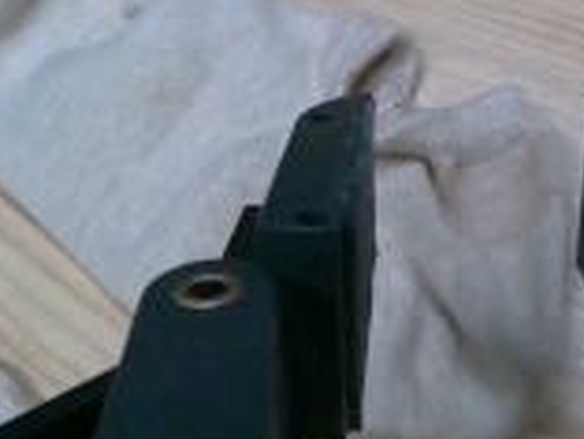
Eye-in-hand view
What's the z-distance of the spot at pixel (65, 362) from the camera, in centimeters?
17.0 centimeters
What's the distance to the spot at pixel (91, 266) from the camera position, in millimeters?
180 millimeters
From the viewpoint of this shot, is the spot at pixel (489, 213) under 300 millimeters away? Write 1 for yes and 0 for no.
1
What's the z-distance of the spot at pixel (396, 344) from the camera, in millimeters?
141 millimeters
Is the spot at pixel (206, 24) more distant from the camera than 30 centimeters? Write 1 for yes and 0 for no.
0
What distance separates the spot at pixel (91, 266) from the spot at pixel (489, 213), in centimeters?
8.5 centimeters
